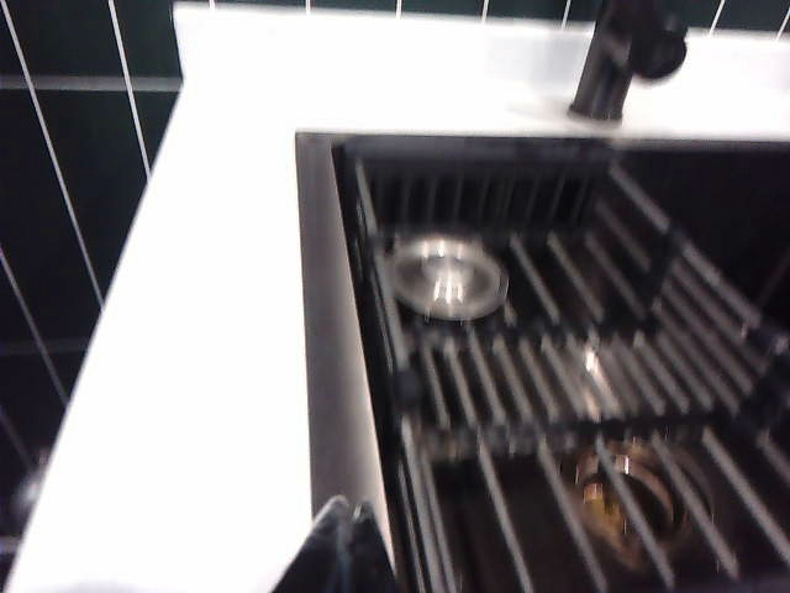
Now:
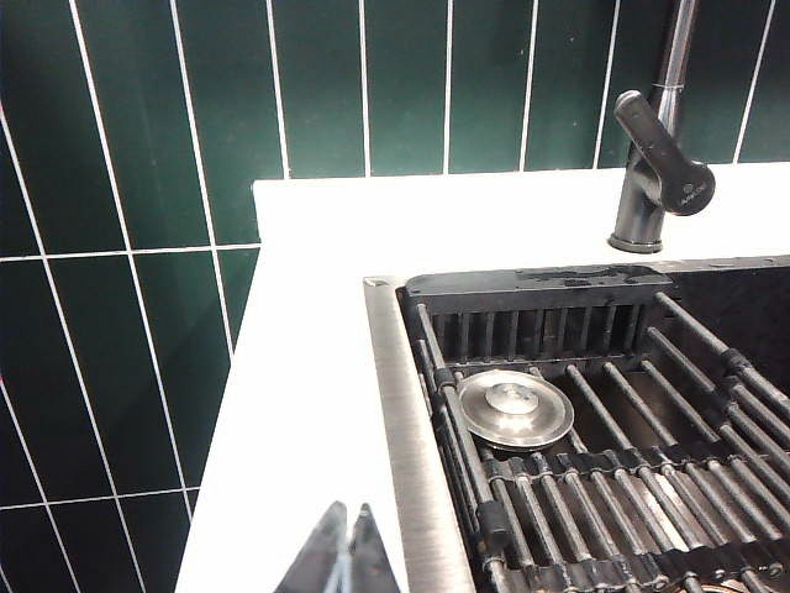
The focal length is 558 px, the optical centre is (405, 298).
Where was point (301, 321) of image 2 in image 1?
[222, 174]
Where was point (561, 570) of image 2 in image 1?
[475, 433]
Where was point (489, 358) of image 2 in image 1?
[429, 228]
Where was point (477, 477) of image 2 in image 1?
[397, 344]
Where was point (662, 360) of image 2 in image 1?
[605, 236]
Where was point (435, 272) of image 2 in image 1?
[377, 132]
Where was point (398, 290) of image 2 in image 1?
[334, 150]
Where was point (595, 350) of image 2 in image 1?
[539, 221]
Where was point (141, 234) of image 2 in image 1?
[42, 63]
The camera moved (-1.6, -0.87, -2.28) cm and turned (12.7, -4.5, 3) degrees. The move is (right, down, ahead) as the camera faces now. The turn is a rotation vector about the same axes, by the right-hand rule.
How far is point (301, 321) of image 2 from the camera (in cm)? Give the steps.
In image 1: (222, 174)
Lens distortion: small
Without the rotation = (222, 174) rotated by (-12.7, 4.5, -3) degrees = (270, 309)
Shift in x = 270 − 301 = -31 px
Pixels from centre = 270 − 405 = -135 px
Depth = (focal length × move right − pixels from centre × move ahead) ÷ shift = (558 × (-1.6) − (-135) × (-2.28)) ÷ (-31) = (-892.8 − 307.8) ÷ (-31) = -1200.6 ÷ (-31) = 38.7 cm
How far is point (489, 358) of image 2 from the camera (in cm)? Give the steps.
In image 1: (429, 228)
Lens distortion: small
Without the rotation = (429, 228) rotated by (-12.7, 4.5, -3) degrees = (473, 350)
Shift in x = 473 − 489 = -16 px
Pixels from centre = 473 − 405 = 68 px
Depth = (focal length × move right − pixels from centre × move ahead) ÷ shift = (558 × (-1.6) − 68 × (-2.28)) ÷ (-16) = (-892.8 − (-155.04)) ÷ (-16) = -737.76 ÷ (-16) = 46.1 cm
